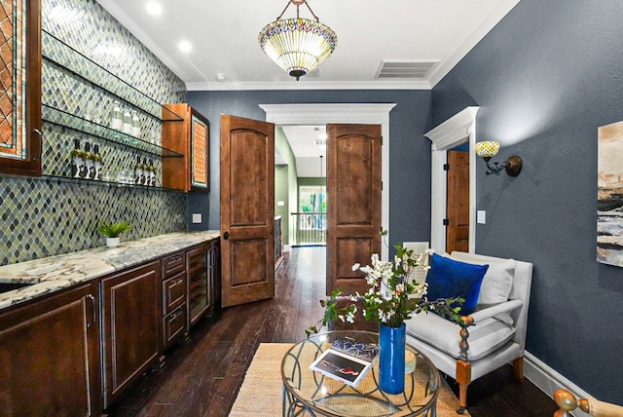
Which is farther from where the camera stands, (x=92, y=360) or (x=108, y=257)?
(x=108, y=257)

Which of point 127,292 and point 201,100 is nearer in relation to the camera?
point 127,292

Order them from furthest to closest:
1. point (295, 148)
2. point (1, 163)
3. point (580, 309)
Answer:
point (295, 148), point (580, 309), point (1, 163)

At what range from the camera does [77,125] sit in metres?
2.30

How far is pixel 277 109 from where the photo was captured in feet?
14.1

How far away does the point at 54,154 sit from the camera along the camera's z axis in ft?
7.18

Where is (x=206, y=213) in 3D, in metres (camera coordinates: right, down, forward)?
(-1.50, 0.08, 4.34)

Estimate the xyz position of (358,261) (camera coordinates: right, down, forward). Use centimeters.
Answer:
(66, 75, 427)

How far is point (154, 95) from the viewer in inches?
139

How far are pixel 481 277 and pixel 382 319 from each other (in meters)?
1.23

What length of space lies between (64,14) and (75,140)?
3.08 feet

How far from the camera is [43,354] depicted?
1430 mm

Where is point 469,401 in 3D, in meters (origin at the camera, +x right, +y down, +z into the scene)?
(1.07, 1.31, 2.06)

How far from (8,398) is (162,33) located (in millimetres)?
3203

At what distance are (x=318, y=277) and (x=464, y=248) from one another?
2.43m

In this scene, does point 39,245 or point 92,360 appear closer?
point 92,360

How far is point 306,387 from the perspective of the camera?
142cm

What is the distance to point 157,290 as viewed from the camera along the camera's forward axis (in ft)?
7.89

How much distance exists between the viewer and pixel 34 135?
65.6 inches

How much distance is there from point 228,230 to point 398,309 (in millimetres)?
2803

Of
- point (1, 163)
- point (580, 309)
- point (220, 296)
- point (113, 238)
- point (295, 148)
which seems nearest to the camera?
point (1, 163)

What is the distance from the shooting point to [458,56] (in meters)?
3.41

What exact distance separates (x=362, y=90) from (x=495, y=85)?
189cm
